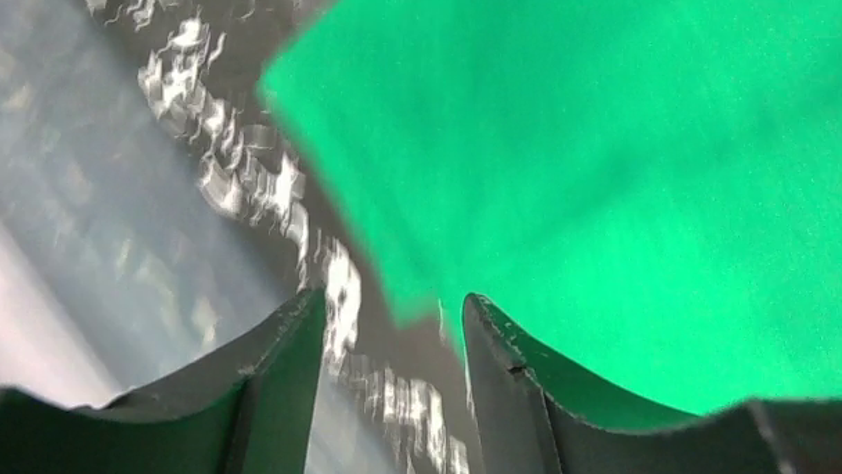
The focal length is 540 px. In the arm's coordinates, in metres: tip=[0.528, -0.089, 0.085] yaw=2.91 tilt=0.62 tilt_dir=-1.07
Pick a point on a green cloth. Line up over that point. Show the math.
Green cloth: at (567, 112)
Spot straight below the gripper: (467, 227)
Error right in the picture ≈ 0.030 m
Error up in the picture ≈ 0.045 m
Picture right, in the arm's axes = (cos(yaw), sin(yaw)) = (cos(2.91), sin(2.91)) = (-0.973, 0.230)
Picture up, in the arm's axes = (-sin(yaw), cos(yaw)) = (-0.230, -0.973)
Move = error right × picture right + error up × picture up = 0.030 × (-0.973, 0.230) + 0.045 × (-0.230, -0.973) = (-0.040, -0.037) m
Goal = tip + move = (0.528, -0.089) + (-0.040, -0.037) = (0.488, -0.126) m
Distance to move = √((-0.040)² + (-0.037)²) = 0.054 m
Lined up before moving (within 0.02 m)? 0.054 ≥ 0.02, so no
